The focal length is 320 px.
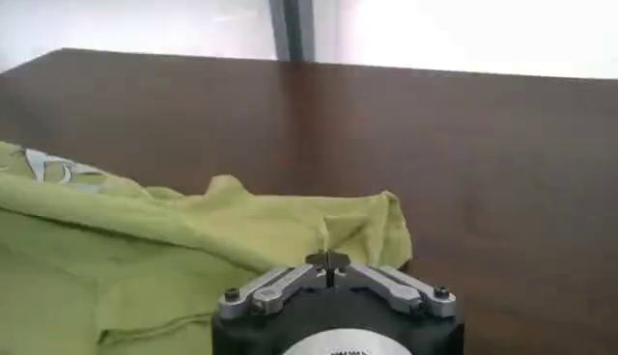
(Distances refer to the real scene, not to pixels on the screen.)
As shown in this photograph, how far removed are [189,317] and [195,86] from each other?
442 mm

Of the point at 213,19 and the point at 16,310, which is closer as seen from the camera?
the point at 16,310

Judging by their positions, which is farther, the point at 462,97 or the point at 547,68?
the point at 547,68

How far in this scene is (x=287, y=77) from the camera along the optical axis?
0.557m

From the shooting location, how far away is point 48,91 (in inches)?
23.27

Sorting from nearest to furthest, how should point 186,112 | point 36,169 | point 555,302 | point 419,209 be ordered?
point 555,302
point 419,209
point 36,169
point 186,112

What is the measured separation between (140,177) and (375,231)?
0.284 meters

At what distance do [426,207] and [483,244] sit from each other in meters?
0.060

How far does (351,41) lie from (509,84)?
360mm

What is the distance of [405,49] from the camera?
2.272 feet

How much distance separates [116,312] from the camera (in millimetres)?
240

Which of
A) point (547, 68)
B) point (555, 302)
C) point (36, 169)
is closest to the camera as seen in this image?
point (555, 302)

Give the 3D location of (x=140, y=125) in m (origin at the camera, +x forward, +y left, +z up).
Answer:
(0.469, 0.256, 0.084)

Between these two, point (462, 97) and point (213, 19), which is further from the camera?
point (213, 19)

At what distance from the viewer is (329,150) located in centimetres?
39.4

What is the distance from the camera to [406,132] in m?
0.411

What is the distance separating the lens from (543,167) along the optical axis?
1.150ft

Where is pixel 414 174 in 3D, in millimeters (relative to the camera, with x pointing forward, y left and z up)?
(352, -116, 9)

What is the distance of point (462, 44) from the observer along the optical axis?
65.3 centimetres

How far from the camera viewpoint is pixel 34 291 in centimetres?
26.6

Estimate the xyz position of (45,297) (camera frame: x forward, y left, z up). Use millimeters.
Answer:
(261, 223, -97)

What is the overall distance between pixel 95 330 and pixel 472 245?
0.318 metres

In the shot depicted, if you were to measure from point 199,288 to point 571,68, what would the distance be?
0.784 metres
